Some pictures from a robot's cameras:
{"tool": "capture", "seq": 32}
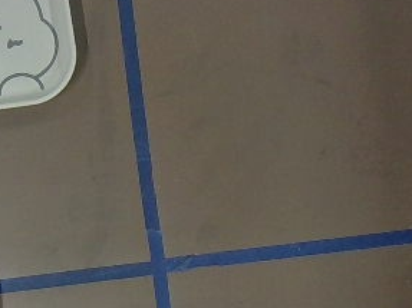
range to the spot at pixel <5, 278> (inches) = 18.1
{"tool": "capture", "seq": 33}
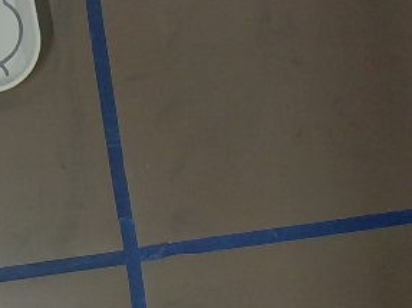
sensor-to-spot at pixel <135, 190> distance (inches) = 17.9
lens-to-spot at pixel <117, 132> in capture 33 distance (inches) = 17.9
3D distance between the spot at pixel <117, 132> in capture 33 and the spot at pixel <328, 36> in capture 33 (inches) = 6.1
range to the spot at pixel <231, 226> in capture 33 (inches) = 18.1
